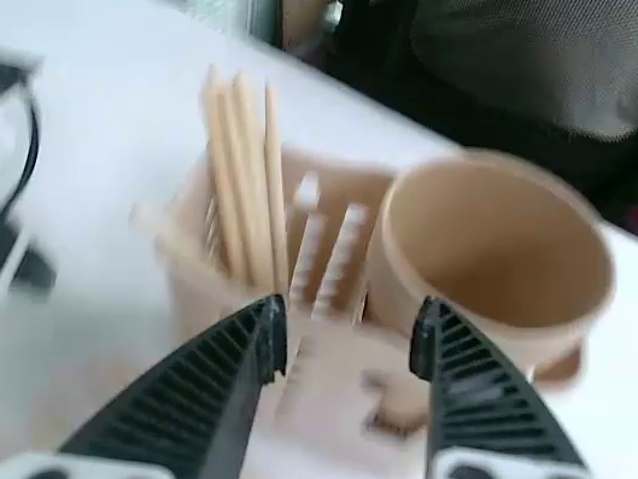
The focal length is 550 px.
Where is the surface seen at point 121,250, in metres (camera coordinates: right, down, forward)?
(-0.130, 0.007, 0.356)

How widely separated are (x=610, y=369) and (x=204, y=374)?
1.125ft

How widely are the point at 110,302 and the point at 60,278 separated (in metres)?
0.036

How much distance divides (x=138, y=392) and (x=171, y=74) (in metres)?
0.405

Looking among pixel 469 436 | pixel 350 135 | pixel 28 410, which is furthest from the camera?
pixel 350 135

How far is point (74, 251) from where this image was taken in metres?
0.350

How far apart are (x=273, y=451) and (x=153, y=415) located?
9.17 inches

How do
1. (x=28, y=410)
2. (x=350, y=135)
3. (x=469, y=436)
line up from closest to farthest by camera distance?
(x=469, y=436) → (x=28, y=410) → (x=350, y=135)

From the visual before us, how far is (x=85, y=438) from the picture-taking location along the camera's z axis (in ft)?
0.272

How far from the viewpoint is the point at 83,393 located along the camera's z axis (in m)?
0.305

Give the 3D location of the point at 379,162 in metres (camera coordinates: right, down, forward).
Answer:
(0.048, -0.061, 0.435)

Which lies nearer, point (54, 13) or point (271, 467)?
point (271, 467)

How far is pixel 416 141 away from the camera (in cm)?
45.3

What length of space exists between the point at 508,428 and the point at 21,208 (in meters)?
0.358

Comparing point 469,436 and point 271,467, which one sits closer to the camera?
point 469,436

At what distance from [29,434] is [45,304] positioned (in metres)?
0.076

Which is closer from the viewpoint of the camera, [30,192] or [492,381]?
[492,381]

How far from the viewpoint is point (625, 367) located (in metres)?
0.369

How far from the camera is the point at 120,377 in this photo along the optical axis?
1.027 ft

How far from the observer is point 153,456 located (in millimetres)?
82

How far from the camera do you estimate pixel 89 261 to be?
0.349 m

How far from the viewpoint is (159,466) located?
0.080 meters

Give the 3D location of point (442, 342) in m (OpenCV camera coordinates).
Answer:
(0.025, 0.021, 0.113)
